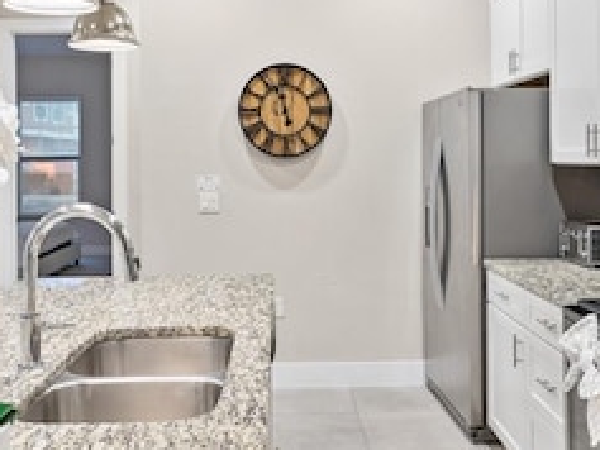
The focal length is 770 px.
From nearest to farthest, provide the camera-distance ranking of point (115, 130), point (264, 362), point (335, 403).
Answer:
point (264, 362) → point (335, 403) → point (115, 130)

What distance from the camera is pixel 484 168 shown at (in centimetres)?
359

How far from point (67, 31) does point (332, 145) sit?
2.91 meters

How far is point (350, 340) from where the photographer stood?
184 inches

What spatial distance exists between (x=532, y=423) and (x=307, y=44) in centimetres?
251

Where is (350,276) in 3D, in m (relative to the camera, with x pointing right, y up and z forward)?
(0.30, -0.30, 4.65)

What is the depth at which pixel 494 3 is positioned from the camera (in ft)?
14.2

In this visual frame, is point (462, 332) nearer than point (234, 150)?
Yes

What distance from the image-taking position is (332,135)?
4565mm

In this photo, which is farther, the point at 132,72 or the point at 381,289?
the point at 132,72

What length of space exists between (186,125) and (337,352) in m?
1.63

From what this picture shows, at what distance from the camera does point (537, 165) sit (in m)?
3.63

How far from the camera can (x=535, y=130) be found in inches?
142

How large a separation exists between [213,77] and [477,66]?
158 centimetres

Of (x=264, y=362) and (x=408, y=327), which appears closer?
(x=264, y=362)

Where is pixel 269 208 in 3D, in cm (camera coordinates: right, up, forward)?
(-18, 11, 458)

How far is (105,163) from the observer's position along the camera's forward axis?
897 cm

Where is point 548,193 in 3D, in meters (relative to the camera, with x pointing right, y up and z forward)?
(1.17, 0.16, 3.64)

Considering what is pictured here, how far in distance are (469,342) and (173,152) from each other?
6.58 feet

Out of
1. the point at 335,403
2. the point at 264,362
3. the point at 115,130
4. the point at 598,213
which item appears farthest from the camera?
the point at 115,130

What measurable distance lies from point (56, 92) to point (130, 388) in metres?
7.37

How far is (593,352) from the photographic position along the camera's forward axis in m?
2.18

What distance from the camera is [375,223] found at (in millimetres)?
4623
